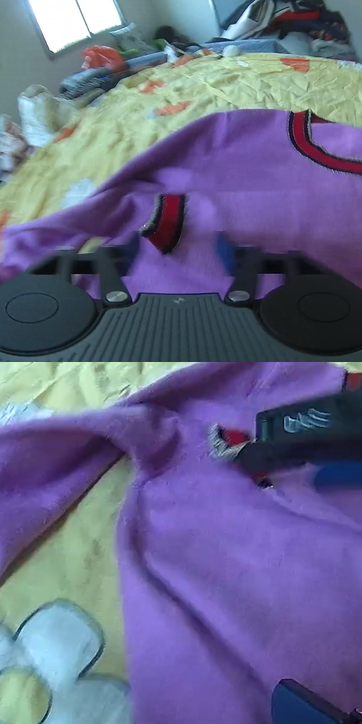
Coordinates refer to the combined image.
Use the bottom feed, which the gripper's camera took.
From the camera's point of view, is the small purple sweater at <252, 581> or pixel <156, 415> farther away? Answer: pixel <156, 415>
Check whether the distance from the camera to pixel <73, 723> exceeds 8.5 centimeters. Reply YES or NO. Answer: YES
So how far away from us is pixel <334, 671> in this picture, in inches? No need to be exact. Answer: 8
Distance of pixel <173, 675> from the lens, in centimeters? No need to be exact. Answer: 18
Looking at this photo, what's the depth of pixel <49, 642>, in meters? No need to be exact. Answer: 0.20
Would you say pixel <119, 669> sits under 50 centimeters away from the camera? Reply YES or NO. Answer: YES
